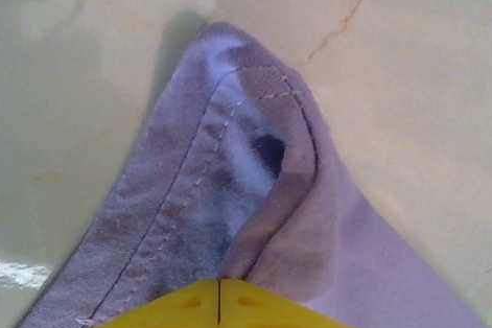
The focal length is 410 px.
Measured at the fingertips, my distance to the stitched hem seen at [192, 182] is 2.8 cm.
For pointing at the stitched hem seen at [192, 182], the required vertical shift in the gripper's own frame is up.
